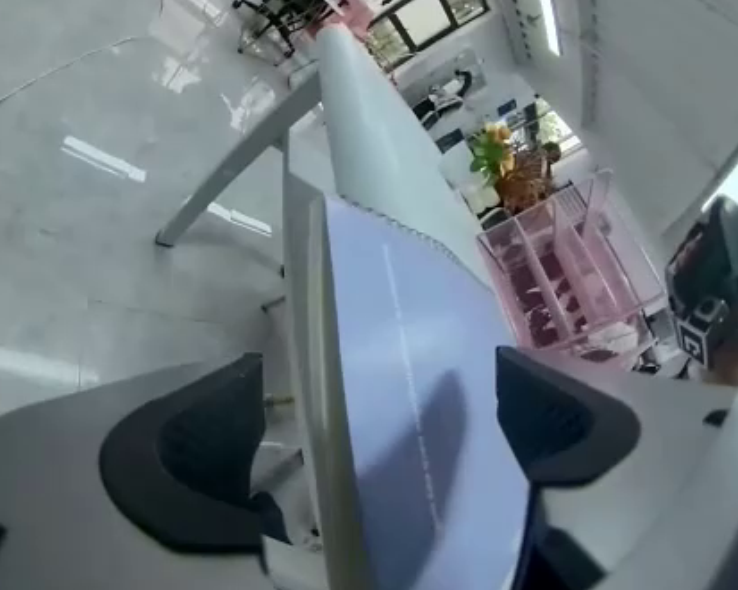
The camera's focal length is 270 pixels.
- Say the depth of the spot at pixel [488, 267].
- Maybe 449 millimetres.
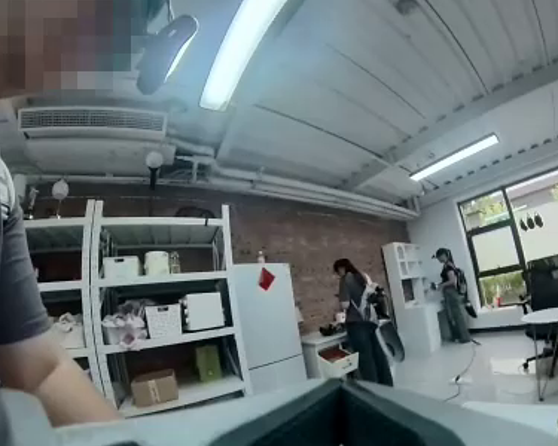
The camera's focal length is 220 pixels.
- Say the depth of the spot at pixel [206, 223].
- Maybe 1891 millimetres.
